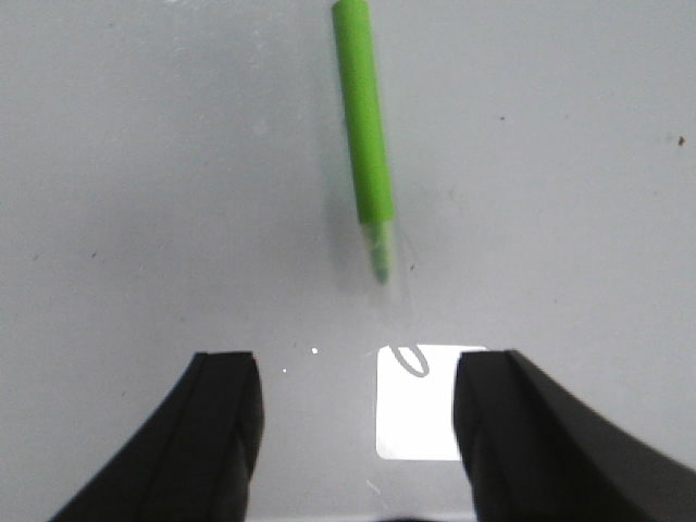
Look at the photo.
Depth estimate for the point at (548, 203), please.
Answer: 0.244 m.
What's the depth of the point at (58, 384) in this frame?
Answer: 0.242 m.
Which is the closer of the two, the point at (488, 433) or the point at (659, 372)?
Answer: The point at (488, 433).
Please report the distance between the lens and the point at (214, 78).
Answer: 0.243 m.
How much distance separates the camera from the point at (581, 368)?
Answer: 0.245 m.
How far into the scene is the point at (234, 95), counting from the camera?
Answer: 0.243 m.
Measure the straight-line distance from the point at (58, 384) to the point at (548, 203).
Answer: 0.235 m.
